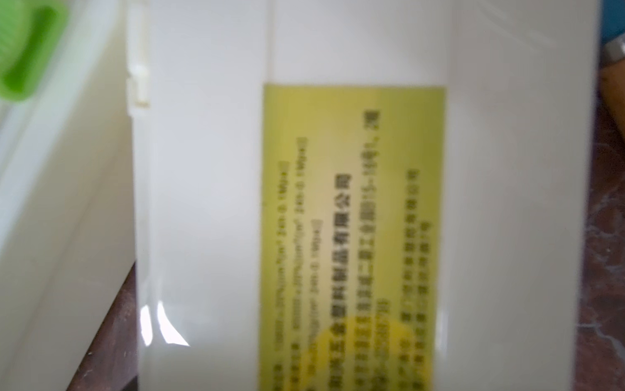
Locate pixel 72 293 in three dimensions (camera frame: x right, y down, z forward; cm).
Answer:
(-8.7, 3.3, 9.9)

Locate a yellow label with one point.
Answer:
(354, 246)

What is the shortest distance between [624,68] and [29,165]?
0.651 feet

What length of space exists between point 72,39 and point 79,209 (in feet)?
0.143

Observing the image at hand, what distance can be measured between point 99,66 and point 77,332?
0.374 ft

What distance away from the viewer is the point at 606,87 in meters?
0.120

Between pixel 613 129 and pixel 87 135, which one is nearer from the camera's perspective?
pixel 87 135

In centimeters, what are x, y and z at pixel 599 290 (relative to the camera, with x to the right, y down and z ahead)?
(13.7, 4.2, 13.6)

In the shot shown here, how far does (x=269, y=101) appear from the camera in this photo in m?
0.049

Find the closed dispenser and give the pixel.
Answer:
(212, 202)

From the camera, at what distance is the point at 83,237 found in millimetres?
89

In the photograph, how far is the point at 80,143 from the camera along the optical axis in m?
0.068

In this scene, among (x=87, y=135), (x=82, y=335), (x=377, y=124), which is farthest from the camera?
(x=82, y=335)

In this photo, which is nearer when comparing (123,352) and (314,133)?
(314,133)

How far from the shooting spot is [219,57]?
50 mm

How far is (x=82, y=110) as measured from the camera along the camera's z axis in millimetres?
64

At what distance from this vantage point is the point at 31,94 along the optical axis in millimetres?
59

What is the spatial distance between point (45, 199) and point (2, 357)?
54mm

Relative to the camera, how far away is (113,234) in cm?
10.7
